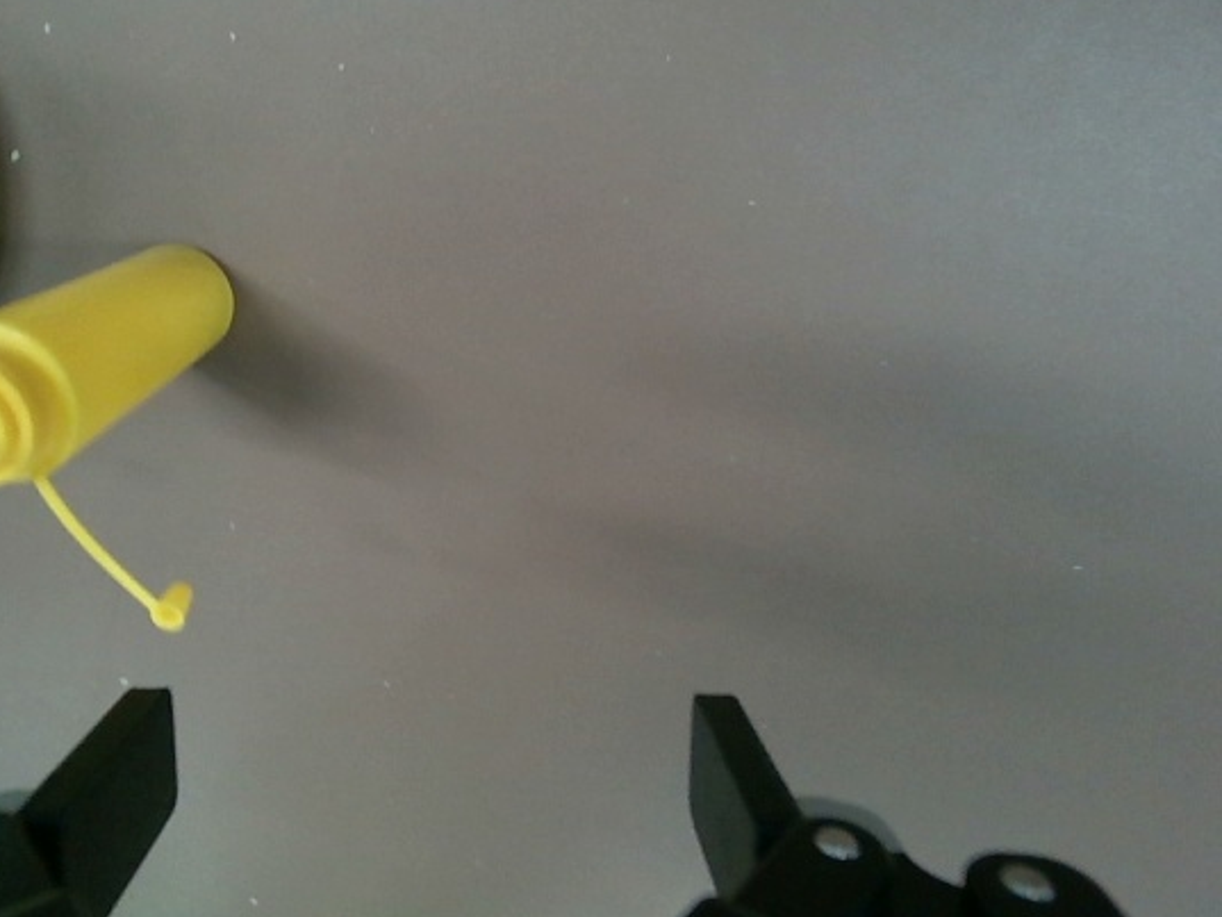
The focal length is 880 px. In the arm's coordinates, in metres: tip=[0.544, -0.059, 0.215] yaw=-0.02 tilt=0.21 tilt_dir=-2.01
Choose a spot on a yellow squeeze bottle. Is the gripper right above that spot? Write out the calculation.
Yellow squeeze bottle: at (10, 387)
Spot straight below the gripper: (512, 378)
Gap right in the picture ≈ -0.123 m
Gap up in the picture ≈ 0.040 m
Picture right, in the arm's axes = (cos(yaw), sin(yaw)) = (cos(-0.02), sin(-0.02)) = (1.000, -0.020)
Picture up, in the arm's axes = (-sin(yaw), cos(yaw)) = (0.020, 1.000)
Move = gap right · picture right + gap up · picture up = -0.123 · (1.000, -0.020) + 0.040 · (0.020, 1.000) = (-0.122, 0.042) m
New position = tip + move = (0.544, -0.059) + (-0.122, 0.042) = (0.422, -0.017) m
Distance to move = √((-0.122)² + 0.042²) = 0.129 m
Lined up (within 0.02 m)? 0.129 ≥ 0.02, so no
